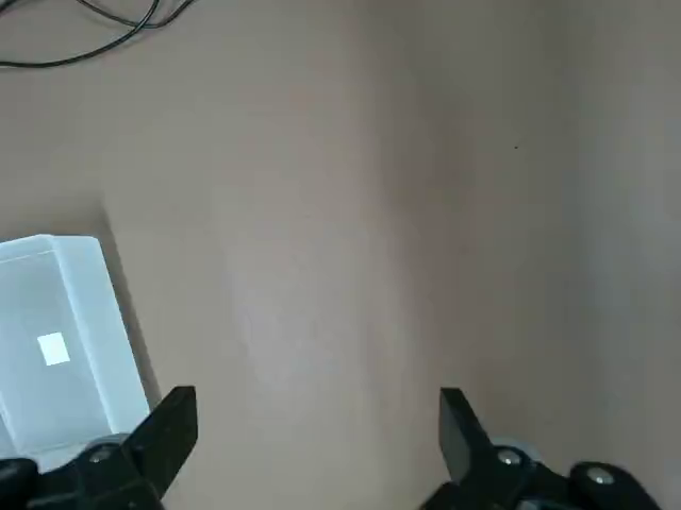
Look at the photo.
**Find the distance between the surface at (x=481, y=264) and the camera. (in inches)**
Around 22.9in.

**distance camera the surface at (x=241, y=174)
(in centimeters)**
Around 57.4cm.

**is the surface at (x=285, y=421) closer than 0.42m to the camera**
Nope.

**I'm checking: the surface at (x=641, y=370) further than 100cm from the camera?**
Nope.

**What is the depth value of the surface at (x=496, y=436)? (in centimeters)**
Around 61.3cm.

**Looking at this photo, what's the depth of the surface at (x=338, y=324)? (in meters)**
Around 0.598m.

